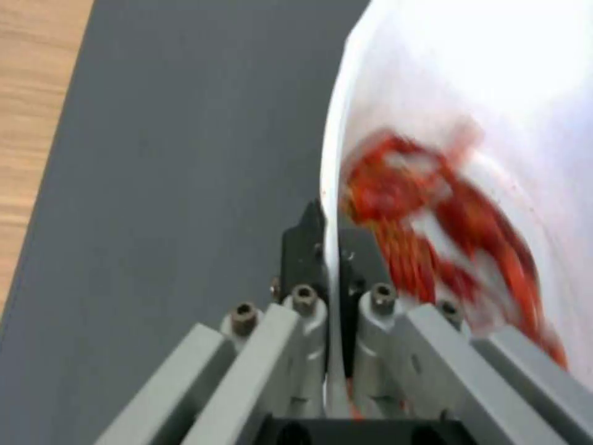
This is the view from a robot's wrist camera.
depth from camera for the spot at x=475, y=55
19.2 centimeters

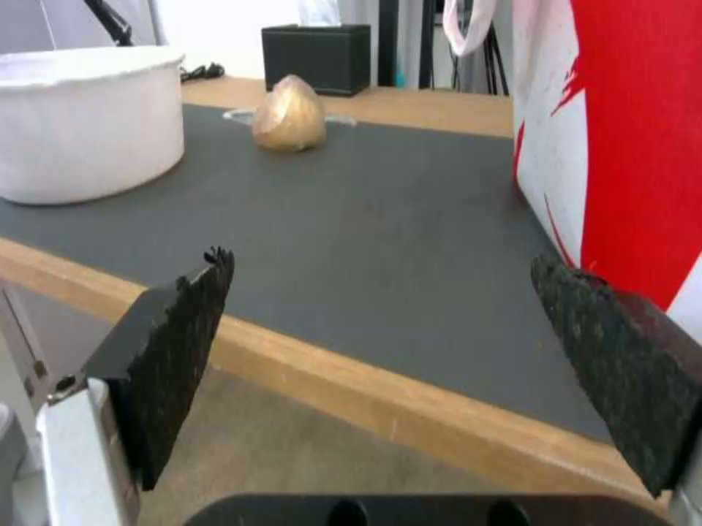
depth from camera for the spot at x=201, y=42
93.3 centimeters

